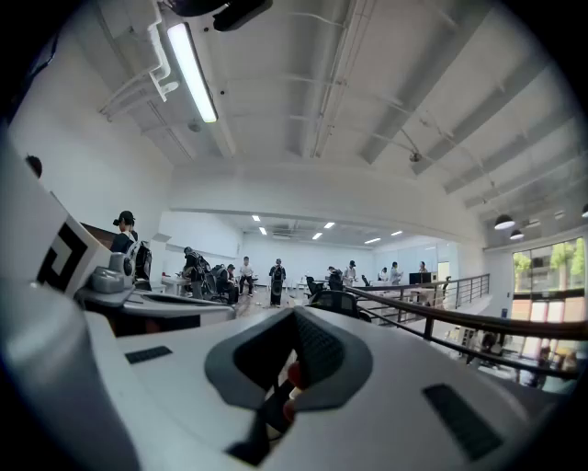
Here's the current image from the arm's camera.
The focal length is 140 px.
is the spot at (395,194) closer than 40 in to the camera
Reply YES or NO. NO
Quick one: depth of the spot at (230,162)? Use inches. Maybe 88.8 in.
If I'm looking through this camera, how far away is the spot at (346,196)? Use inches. About 94.0 in.
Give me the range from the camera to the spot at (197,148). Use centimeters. I'd say 202.2 cm.
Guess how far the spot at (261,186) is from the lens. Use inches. Estimated at 87.9 in.
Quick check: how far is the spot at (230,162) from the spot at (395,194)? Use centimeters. It's about 343.7 cm.
